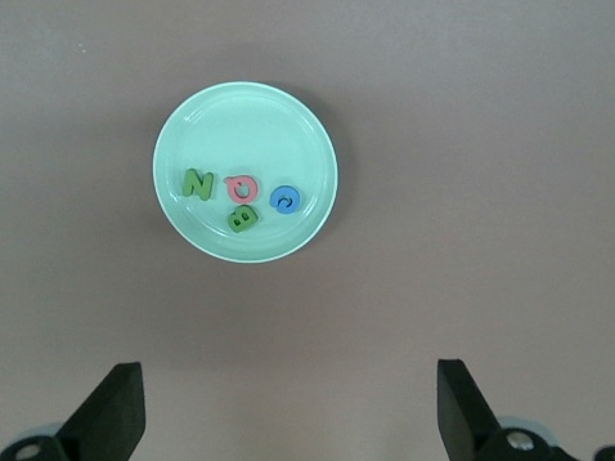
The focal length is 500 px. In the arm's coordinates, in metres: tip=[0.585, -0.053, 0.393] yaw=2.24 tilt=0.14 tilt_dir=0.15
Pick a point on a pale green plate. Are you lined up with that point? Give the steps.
Pale green plate: at (301, 139)
Where the gripper would land: (333, 161)
Gap right in the picture ≈ -0.035 m
Gap up in the picture ≈ 0.020 m
Picture right, in the arm's axes = (cos(yaw), sin(yaw)) = (cos(2.24), sin(2.24)) = (-0.620, 0.784)
Picture up, in the arm's axes = (-sin(yaw), cos(yaw)) = (-0.784, -0.620)
Move = gap right * picture right + gap up * picture up = -0.035 * (-0.620, 0.784) + 0.020 * (-0.784, -0.620) = (0.006, -0.040) m
Target = tip + move = (0.585, -0.053) + (0.006, -0.040) = (0.591, -0.093) m
Length of the move = sqrt(0.006^2 + (-0.040)^2) = 0.040 m
Lined up (within 0.02 m)? 0.040 >= 0.02, so no
